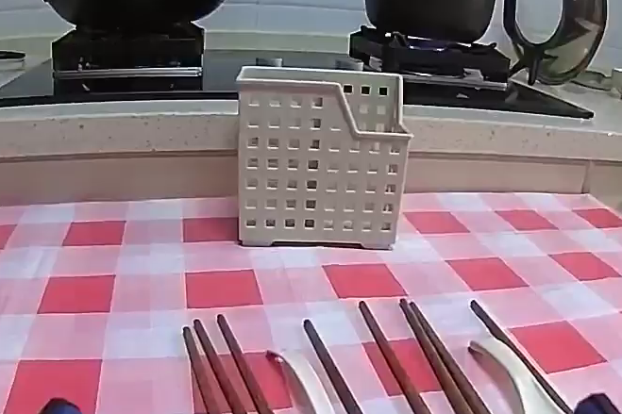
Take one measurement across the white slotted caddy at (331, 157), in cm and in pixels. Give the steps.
True size ≈ 14.3 cm
Opposite edges: (237, 155), (408, 160)
Size in pixels = sqrt((408 - 237)^2 + (160 - 155)^2) = 171 px
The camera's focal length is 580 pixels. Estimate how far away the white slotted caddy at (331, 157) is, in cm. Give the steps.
Depth = focal length * true size / size in pixels = 580 * 14.3 / 171 = 48.5 cm
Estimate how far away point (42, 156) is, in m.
0.549
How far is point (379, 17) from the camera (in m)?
0.849
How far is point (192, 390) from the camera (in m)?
0.327
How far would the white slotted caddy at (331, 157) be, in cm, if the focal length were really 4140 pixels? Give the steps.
Depth = focal length * true size / size in pixels = 4140 * 14.3 / 171 = 346.2 cm
